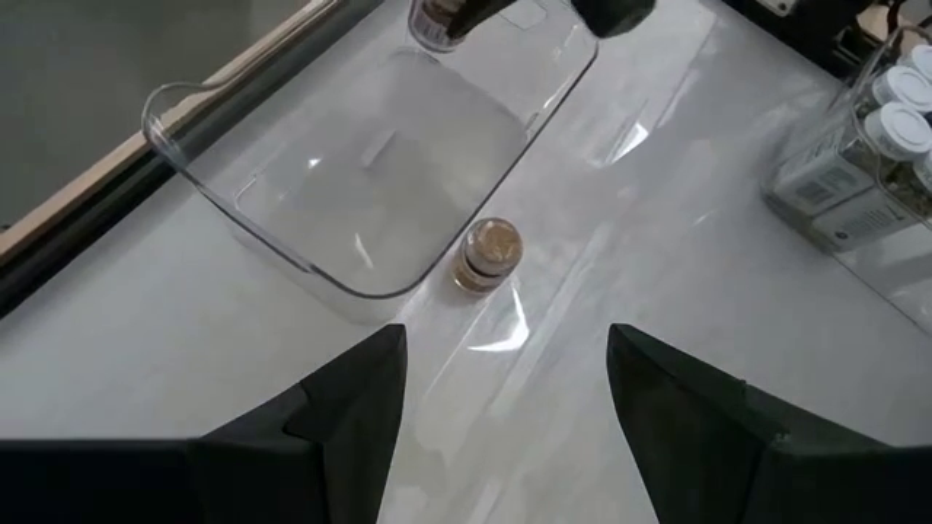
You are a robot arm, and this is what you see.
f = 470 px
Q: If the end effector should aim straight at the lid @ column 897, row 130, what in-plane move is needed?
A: 309 mm right and 32 mm up
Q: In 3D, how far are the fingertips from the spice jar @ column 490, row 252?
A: approximately 196 mm
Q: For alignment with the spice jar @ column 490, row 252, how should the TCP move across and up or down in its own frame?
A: 2 mm right and 40 mm down
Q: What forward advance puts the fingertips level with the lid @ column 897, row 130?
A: approximately 266 mm
